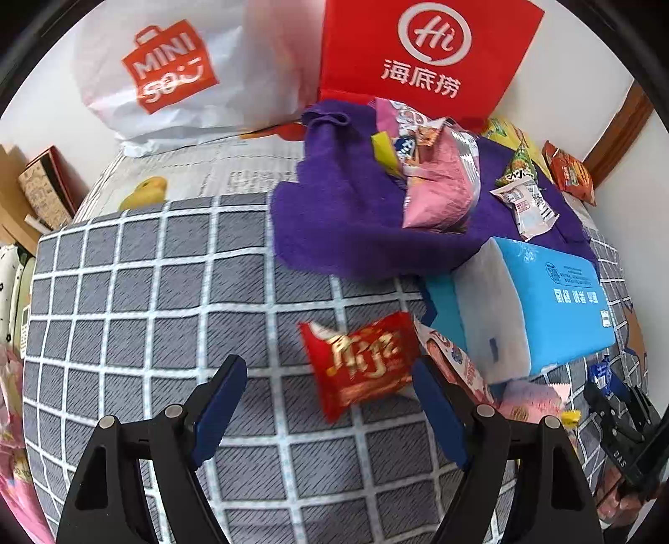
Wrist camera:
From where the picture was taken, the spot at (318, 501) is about 4 inches away.
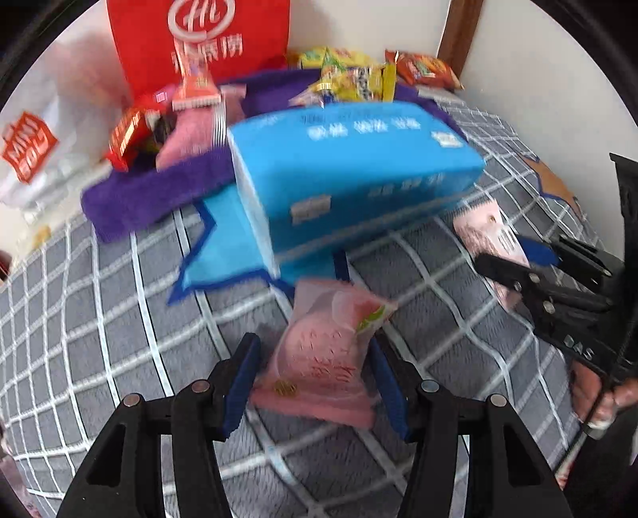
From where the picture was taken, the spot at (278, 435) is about 4 inches away.
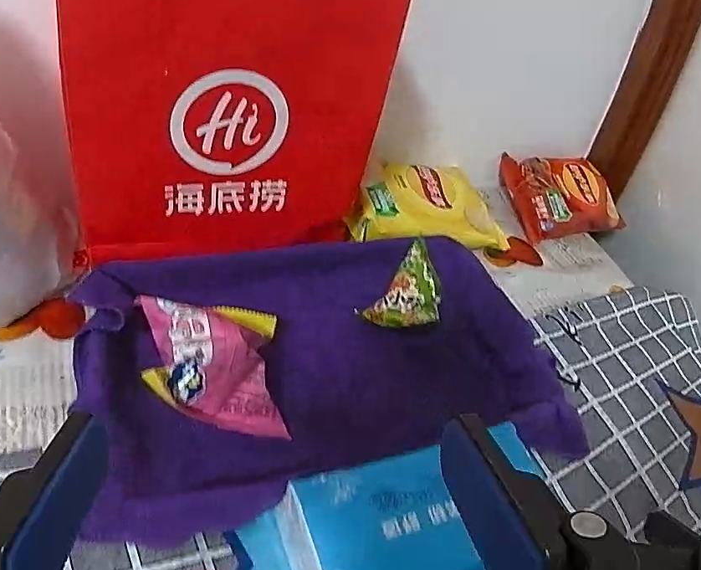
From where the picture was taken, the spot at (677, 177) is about 24 inches away.
